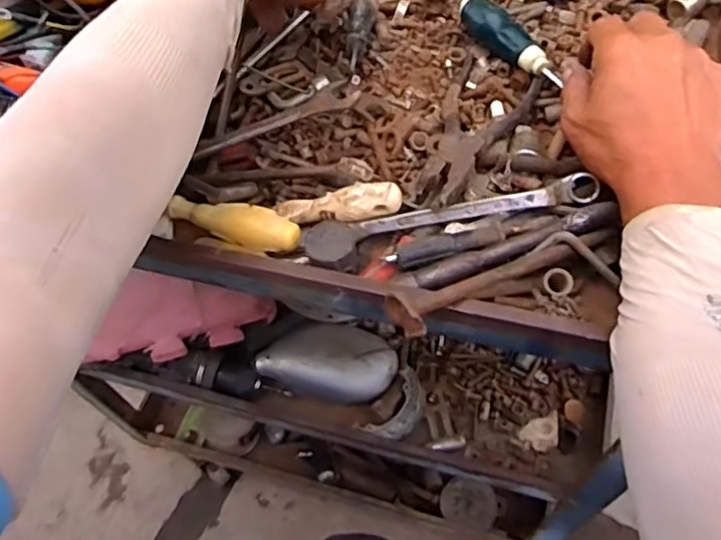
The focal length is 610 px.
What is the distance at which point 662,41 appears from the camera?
36.6 centimetres

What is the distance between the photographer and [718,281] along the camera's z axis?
30.4cm

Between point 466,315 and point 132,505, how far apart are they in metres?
0.857

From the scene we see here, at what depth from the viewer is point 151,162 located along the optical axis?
1.004 feet

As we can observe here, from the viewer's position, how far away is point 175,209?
43.6cm

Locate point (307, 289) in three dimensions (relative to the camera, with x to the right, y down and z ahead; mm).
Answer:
(-33, 12, 388)

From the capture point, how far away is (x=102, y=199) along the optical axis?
28.3cm

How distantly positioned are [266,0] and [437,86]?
0.165 metres

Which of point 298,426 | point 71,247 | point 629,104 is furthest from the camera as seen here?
point 298,426

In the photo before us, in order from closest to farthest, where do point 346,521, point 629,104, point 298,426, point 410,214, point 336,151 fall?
point 629,104, point 410,214, point 336,151, point 298,426, point 346,521

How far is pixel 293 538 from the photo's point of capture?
94.5 centimetres

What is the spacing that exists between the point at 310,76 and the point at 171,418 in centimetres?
68.7

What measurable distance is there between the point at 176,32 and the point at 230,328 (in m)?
0.392

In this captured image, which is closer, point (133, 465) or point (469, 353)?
point (469, 353)

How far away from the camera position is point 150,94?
0.305 meters

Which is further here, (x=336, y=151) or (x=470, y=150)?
(x=336, y=151)

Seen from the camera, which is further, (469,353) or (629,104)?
(469,353)

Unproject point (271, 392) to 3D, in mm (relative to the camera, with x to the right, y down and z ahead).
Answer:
(-99, 138, 683)

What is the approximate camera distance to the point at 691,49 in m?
0.372

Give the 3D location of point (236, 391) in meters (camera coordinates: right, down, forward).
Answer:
(-0.137, 0.135, 0.673)

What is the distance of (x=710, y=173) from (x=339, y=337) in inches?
17.21

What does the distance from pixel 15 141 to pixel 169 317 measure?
41.0 cm

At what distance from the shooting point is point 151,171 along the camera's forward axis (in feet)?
1.011
